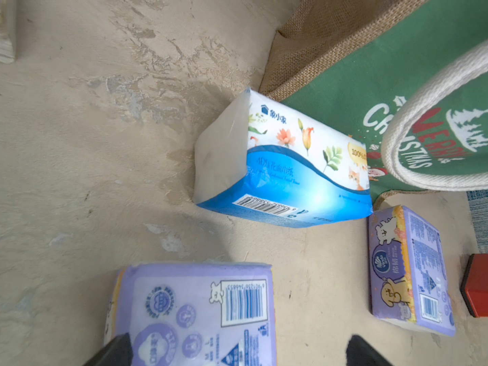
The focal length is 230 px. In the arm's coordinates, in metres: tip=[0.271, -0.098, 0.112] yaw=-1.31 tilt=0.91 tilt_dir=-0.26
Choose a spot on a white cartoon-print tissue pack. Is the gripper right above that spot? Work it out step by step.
White cartoon-print tissue pack: pixel (282, 171)
Spot straight below the gripper: (205, 313)
Gap right in the picture ≈ 0.039 m
Gap up in the picture ≈ 0.079 m
Picture right, in the arm's axes = (cos(yaw), sin(yaw)) = (cos(-1.31), sin(-1.31)) = (0.258, -0.966)
Picture up, in the arm's axes = (-sin(yaw), cos(yaw)) = (0.966, 0.258)
Move = gap right × picture right + gap up × picture up = 0.039 × (0.258, -0.966) + 0.079 × (0.966, 0.258) = (0.086, -0.017) m
Goal = tip + move = (0.271, -0.098) + (0.086, -0.017) = (0.357, -0.115) m
Distance to move = √(0.086² + (-0.017)²) = 0.088 m
Lined up (within 0.02 m)? 0.088 ≥ 0.02, so no
